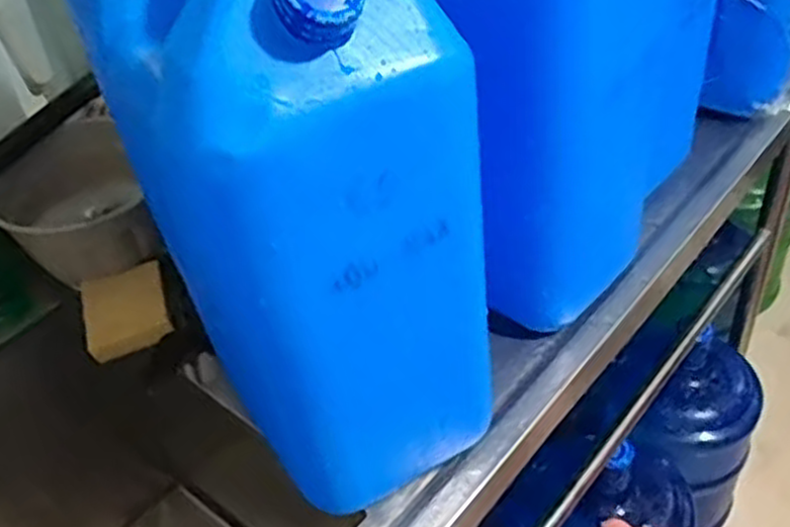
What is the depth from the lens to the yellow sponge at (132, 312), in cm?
75.4
